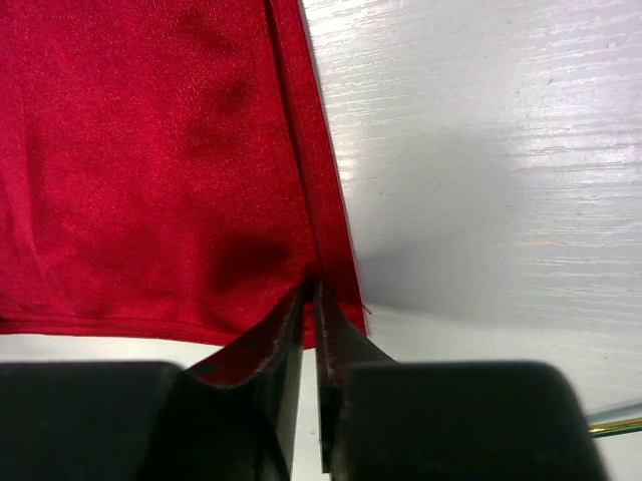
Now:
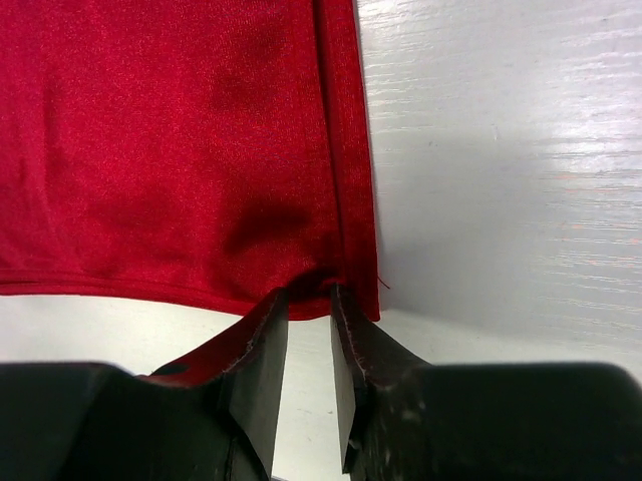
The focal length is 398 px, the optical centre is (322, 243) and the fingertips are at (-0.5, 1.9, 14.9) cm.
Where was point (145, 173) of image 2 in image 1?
[130, 218]
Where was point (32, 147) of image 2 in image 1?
[18, 199]
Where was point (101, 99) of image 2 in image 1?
[83, 151]
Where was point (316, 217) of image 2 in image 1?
[295, 250]
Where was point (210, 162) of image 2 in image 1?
[190, 205]
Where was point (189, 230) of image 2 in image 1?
[176, 269]
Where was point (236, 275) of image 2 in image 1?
[223, 309]
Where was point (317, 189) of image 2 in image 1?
[294, 224]
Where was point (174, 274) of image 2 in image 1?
[165, 310]
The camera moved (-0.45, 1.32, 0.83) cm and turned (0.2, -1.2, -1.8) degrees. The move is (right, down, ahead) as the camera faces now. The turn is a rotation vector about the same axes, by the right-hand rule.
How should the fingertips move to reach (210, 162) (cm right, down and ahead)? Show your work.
Same point in image 1: (190, 205)
Lens distortion: small
Without the rotation = (190, 205) rotated by (-0.2, 1.2, 1.8) degrees = (200, 203)
Parallax in y = 203 − 162 = 41 px
Pixels from centre = 203 − 243 = -40 px
Depth = (focal length × move down − pixels from centre × move ahead) / parallax = (398 × 1.32 − (-40) × 0.83) / 41 = (525.36 − (-33.2)) / 41 = 558.56 / 41 = 13.6 cm
Right of the camera = (x − centre x) × depth / focal length = (210 − 322) × 13.6 / 398 = -3.8 cm
Down from the camera = (y − centre y) × depth / focal length = (162 − 243) × 13.6 / 398 = -2.8 cm
From the fingertips = (right, down, depth) − fingertips = (-3.8, -2.8, 13.6) − (-0.5, 1.9, 14.9) = (-3.3, -4.7, -1.3) cm
Is that point where the fingertips would close? no
